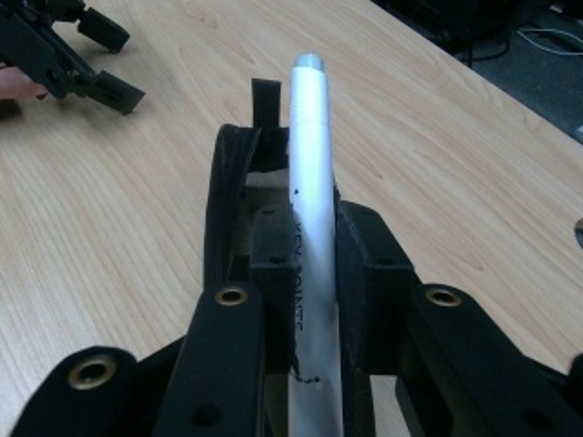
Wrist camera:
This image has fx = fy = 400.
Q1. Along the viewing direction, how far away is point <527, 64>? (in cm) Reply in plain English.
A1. Somewhere near 159.2 centimetres.

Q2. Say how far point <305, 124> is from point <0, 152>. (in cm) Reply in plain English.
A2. roughly 28.2 centimetres

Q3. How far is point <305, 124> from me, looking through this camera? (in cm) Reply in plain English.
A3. 12.6 centimetres from the camera.

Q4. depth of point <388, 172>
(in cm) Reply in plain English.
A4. Approximately 32.6 centimetres.

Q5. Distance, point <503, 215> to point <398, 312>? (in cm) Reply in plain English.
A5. ~27.6 centimetres

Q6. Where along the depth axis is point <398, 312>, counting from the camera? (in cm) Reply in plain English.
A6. 7.8 centimetres from the camera.

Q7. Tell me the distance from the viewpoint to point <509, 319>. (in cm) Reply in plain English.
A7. About 26.2 centimetres from the camera.

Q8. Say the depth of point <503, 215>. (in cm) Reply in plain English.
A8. Close to 31.3 centimetres.

